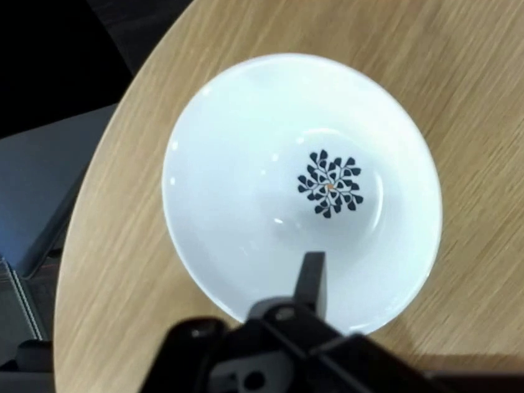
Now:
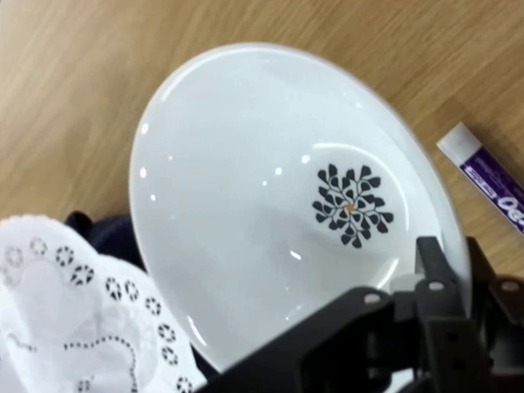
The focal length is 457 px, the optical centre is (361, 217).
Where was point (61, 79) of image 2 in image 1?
[144, 298]
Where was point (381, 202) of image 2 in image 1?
moved
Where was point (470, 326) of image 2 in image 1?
on the gripper
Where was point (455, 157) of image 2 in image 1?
out of view
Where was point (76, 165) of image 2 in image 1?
hidden
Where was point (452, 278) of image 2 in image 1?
on the gripper
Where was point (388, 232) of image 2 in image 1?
moved
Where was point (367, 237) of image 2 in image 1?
moved
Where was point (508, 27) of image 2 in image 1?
out of view
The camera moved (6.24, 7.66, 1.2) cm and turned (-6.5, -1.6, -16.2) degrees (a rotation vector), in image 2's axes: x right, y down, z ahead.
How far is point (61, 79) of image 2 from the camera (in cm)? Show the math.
Same point in image 1: (144, 298)
Lens distortion: small
Without the rotation = (144, 298) rotated by (6.5, 1.6, 16.2) degrees = (154, 185)
Disparity in y = 185 - 79 = 106 px
Pixels from centre = 185 - 217 = -32 px
Depth = (focal length · move down - pixels from centre · move ahead) / disparity = (457 · 7.66 - (-32) · 1.2) / 106 = (3500.62 - (-38.4)) / 106 = 3539.02 / 106 = 33.4 cm
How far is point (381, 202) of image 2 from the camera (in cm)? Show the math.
Same point in image 1: it moved, so can't triangulate
Estimated depth ≈ 20.5 cm
